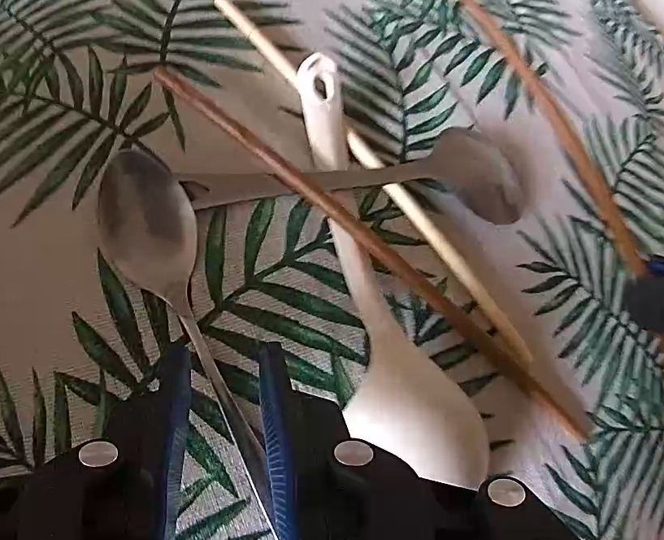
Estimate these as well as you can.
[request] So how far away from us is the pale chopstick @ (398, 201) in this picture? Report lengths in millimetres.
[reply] 178 mm
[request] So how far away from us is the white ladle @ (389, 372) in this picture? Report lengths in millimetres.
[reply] 134 mm
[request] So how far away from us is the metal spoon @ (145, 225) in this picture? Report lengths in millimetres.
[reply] 140 mm
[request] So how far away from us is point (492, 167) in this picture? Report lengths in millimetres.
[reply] 200 mm
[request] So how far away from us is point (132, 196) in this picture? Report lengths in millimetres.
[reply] 139 mm
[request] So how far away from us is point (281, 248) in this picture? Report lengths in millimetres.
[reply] 161 mm
